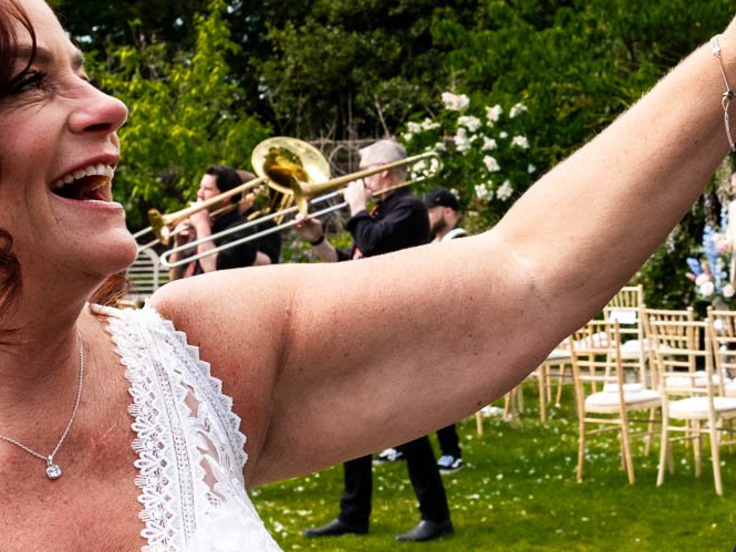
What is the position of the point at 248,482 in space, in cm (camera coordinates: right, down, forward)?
(-23, 41, 282)

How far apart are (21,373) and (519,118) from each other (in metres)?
14.0

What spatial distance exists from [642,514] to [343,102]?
2335 cm

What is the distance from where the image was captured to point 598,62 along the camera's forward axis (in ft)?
61.6

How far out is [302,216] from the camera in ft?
44.9

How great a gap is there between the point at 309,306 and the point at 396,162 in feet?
28.3

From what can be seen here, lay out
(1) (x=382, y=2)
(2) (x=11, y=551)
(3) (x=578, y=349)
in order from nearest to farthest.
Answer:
(2) (x=11, y=551), (3) (x=578, y=349), (1) (x=382, y=2)

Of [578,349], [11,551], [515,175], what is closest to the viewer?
[11,551]

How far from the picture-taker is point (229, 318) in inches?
110

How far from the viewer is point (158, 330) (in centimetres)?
280

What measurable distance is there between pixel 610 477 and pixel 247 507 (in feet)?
32.3

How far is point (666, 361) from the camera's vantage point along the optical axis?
14551 millimetres

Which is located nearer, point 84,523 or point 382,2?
point 84,523

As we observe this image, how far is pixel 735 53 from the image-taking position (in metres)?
2.32

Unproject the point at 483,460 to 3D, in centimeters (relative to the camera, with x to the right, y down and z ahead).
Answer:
(109, 174, 1336)

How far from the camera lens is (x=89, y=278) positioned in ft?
8.22

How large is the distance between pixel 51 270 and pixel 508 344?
84 cm

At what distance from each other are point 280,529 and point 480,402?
8101 mm

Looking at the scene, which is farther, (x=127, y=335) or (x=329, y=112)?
(x=329, y=112)

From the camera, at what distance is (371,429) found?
2.76m

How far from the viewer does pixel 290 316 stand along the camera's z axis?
275 centimetres

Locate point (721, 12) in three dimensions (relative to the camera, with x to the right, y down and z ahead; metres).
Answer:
(4.68, -3.50, 18.37)

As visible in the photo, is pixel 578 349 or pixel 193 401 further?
pixel 578 349
